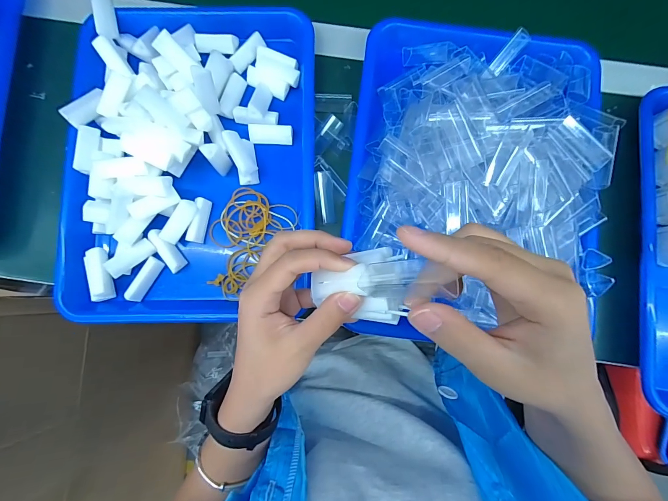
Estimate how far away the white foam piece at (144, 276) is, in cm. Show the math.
Opposite edges: (158, 259), (129, 301)
Actual span ≈ 5.1 cm
Span in the image = √((158 - 129)² + (301 - 259)²) = 51 px
Focal length ≈ 320 px
Distance from the camera = focal length · actual span / span in the image = 320 · 5.1 / 51 = 32.0 cm
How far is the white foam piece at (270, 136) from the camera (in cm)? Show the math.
Opposite edges: (248, 134), (292, 135)
Actual span ≈ 4.8 cm
Span in the image = √((292 - 248)² + (135 - 134)²) = 44 px
Distance from the camera = focal length · actual span / span in the image = 320 · 4.8 / 44 = 34.9 cm
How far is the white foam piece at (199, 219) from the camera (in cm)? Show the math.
Opposite edges: (204, 198), (194, 242)
Actual span ≈ 4.7 cm
Span in the image = √((204 - 194)² + (242 - 198)²) = 45 px
Distance from the camera = focal length · actual span / span in the image = 320 · 4.7 / 45 = 33.4 cm
